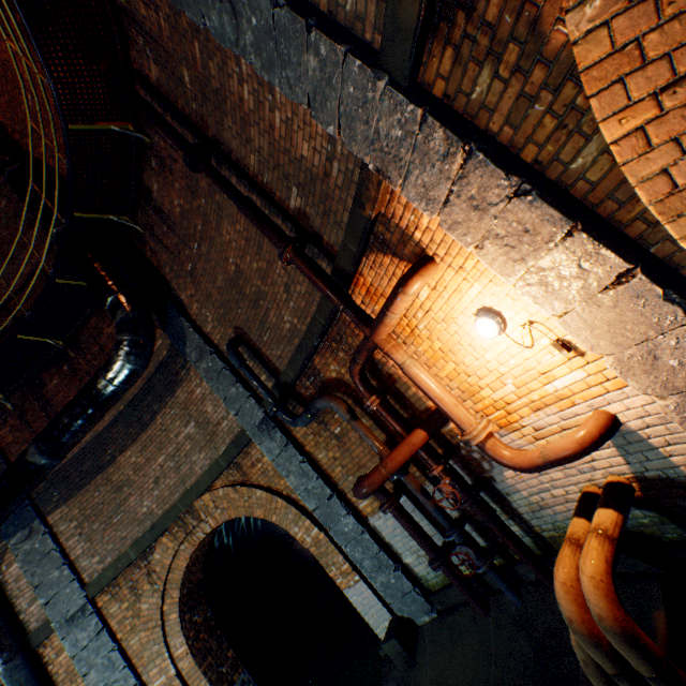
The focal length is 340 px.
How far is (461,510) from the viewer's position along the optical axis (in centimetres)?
482

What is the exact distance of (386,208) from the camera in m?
3.31

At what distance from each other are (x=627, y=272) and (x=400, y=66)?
74.2 inches

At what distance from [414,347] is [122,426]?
720 centimetres

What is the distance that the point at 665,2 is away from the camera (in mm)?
1220

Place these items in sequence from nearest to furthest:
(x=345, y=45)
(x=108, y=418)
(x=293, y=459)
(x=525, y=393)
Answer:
(x=345, y=45), (x=525, y=393), (x=293, y=459), (x=108, y=418)

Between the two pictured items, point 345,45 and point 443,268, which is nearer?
point 345,45

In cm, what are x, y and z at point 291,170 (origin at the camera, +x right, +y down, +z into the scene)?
(-61, -202, 403)

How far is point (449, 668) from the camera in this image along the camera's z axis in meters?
4.72

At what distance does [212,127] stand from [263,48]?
6.84ft

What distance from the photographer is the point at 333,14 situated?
2.46m

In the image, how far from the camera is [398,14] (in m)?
2.02

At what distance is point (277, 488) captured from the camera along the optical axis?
669 centimetres

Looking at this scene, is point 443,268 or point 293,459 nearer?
point 443,268

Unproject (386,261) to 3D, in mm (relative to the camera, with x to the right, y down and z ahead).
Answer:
(471, -889, 3719)

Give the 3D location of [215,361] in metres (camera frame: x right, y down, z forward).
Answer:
(-2.46, 0.36, 6.66)

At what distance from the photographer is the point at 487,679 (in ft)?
13.6

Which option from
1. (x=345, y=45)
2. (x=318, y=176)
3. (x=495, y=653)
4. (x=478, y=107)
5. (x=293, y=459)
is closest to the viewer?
(x=478, y=107)

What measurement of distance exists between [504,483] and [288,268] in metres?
4.04

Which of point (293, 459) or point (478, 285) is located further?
point (293, 459)

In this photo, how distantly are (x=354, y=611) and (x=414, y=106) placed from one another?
12149 mm

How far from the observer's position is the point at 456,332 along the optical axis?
11.7ft

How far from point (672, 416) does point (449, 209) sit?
2029 millimetres
